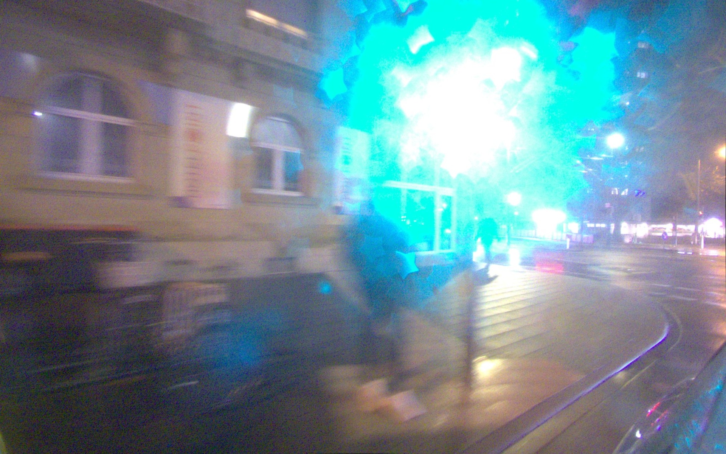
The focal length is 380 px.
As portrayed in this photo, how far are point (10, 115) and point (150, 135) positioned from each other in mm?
1915

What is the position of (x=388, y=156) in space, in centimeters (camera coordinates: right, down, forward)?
(86, -182, 1080)

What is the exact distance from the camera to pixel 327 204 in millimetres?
9503

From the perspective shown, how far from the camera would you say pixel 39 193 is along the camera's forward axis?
5997 millimetres

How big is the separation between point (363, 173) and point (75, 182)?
20.6 ft

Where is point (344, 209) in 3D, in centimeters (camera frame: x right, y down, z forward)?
(-36, -32, 980)

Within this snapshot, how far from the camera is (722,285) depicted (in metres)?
9.85

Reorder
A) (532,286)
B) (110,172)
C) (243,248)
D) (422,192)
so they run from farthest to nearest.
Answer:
(422,192)
(532,286)
(243,248)
(110,172)

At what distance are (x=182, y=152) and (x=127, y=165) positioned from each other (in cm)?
97

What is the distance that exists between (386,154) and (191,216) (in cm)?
552

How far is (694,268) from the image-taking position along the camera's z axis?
546 inches

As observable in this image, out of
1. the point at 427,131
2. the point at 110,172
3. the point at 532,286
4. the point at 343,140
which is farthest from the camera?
the point at 343,140

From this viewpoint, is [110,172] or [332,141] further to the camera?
[332,141]

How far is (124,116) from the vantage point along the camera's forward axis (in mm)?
6883

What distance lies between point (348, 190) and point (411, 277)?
8.98 ft

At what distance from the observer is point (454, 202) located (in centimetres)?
1318

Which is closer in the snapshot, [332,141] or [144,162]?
[144,162]

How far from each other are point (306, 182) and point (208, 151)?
96.4 inches

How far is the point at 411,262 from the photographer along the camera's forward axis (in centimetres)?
1143

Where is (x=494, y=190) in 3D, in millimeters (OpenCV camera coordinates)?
(28631, -6462, 79096)

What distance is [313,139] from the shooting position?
9.21 m

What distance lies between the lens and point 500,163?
76.3 meters

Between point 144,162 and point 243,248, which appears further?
point 243,248
